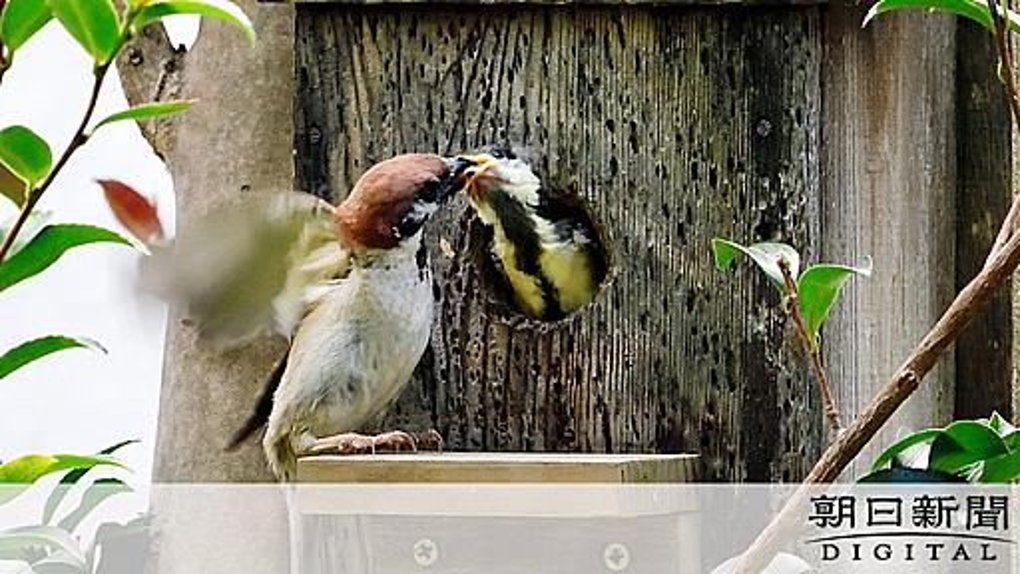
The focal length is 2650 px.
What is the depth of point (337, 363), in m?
0.78
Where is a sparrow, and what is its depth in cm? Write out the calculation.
Location: (323, 301)
Edge pixels: (271, 469), (383, 162)
Apparent span = √((383 - 271)² + (469 - 162)²) = 327 px
Physical span ≈ 9.7 cm
Distance = focal length · physical span / apparent span = 2650 · 9.7 / 327 = 78.6 cm
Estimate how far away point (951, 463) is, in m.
0.72
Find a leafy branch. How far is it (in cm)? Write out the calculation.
Location: (799, 299)
Edge pixels: (769, 242), (841, 431)
Apparent span = √((841 - 769)² + (431 - 242)²) = 202 px
Physical span ≈ 5.4 cm
Distance = focal length · physical span / apparent span = 2650 · 5.4 / 202 = 70.8 cm
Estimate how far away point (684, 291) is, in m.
0.81
